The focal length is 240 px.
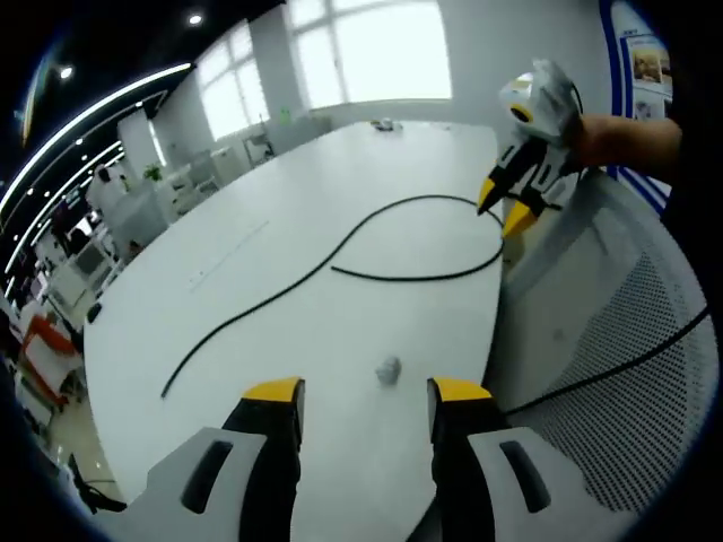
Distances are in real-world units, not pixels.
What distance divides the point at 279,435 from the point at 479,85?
92.25 inches

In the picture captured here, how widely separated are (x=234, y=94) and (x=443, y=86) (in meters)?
2.75

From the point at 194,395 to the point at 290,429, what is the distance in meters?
0.33

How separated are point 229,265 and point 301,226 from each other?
19.3 centimetres

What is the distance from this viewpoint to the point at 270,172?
3.233 feet

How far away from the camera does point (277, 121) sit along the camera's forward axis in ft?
7.51

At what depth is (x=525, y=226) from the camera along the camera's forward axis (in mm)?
221

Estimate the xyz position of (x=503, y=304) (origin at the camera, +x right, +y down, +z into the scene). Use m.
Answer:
(0.221, 0.049, 0.335)

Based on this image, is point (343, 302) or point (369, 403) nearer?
point (369, 403)

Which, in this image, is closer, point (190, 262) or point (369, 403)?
point (369, 403)

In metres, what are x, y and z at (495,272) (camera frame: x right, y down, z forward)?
(0.221, -0.002, 0.364)

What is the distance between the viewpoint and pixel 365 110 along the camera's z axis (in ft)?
6.58

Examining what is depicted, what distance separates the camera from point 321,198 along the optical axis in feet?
2.14

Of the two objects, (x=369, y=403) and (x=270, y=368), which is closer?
(x=369, y=403)

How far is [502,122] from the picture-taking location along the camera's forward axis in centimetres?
152.3

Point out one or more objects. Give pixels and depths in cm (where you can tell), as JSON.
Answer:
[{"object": "cable", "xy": [329, 258]}, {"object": "gland", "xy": [386, 368], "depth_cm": 26.8}]

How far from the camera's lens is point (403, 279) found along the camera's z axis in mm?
378

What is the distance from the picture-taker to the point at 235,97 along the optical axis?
7.519ft
